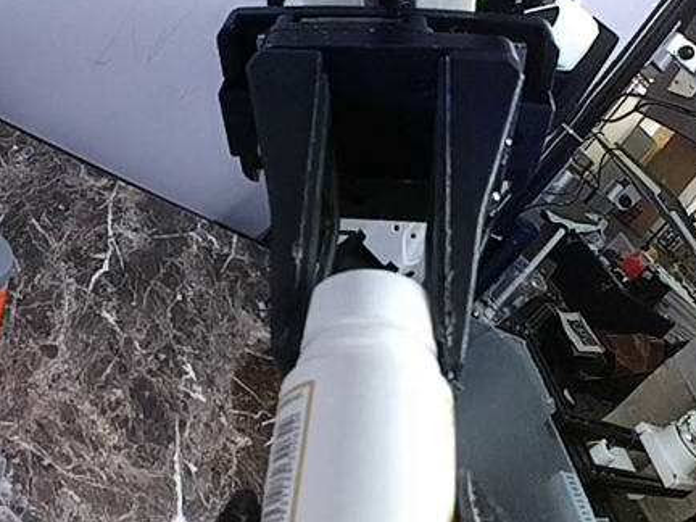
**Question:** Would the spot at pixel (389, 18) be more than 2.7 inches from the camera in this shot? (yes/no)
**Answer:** Yes

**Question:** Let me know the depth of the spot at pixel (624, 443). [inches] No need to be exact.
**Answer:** 36 inches

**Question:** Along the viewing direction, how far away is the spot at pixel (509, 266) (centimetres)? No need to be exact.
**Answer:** 91 centimetres

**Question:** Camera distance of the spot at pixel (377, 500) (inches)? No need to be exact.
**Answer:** 3 inches

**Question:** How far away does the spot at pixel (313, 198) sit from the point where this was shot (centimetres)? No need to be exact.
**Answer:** 12 centimetres

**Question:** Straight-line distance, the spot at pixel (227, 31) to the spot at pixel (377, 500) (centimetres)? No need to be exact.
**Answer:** 13 centimetres

